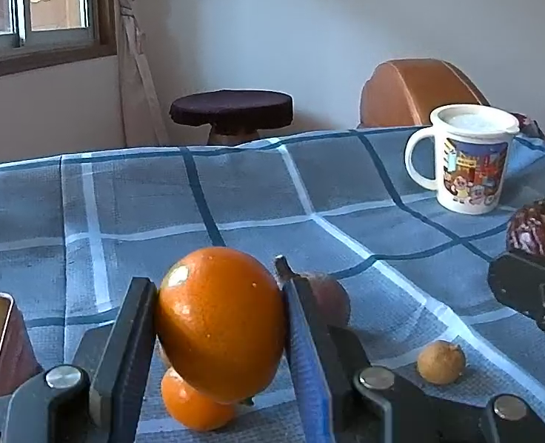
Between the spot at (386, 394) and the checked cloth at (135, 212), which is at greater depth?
the checked cloth at (135, 212)

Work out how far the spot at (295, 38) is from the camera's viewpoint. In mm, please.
around 2396 millimeters

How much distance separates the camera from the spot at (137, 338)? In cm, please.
around 9 centimeters

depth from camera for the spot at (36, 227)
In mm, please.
around 366 millimeters

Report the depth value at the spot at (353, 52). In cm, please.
around 238 centimeters

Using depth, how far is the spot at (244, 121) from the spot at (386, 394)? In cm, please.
around 211 centimeters

